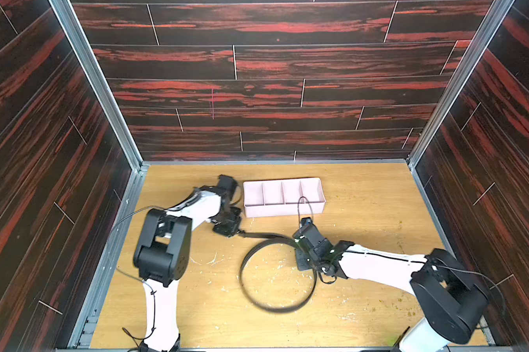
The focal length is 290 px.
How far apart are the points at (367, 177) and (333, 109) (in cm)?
32.7
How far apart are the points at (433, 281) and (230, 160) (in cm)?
93.9
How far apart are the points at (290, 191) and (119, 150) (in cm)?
69.9
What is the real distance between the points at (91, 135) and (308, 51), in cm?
74.6
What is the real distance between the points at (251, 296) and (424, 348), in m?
0.462
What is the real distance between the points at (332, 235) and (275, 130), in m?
0.444
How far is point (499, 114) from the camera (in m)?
0.799
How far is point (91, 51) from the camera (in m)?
0.891
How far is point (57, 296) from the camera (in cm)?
78.5
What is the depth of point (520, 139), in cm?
73.2
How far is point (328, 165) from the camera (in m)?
1.220
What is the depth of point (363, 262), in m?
0.586
